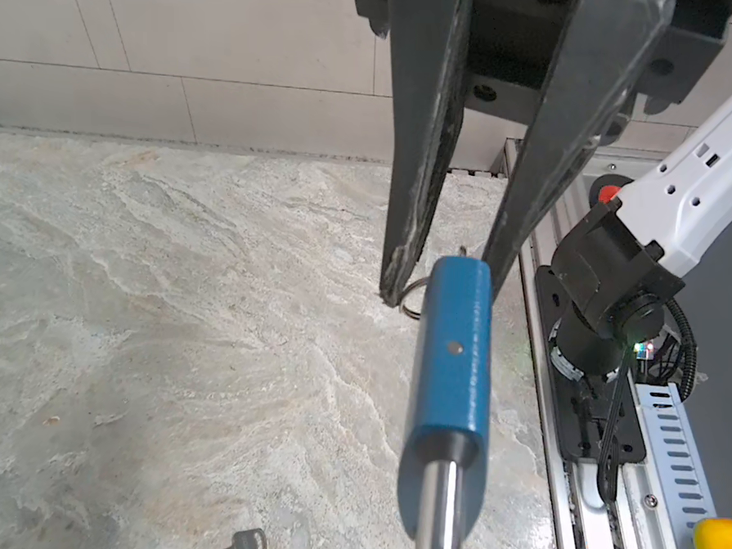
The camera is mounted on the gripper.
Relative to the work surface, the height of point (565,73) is 361mm.
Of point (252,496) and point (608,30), point (608,30) is higher.
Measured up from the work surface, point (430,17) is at 365mm.
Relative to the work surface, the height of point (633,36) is 368mm.
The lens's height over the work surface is 424mm.
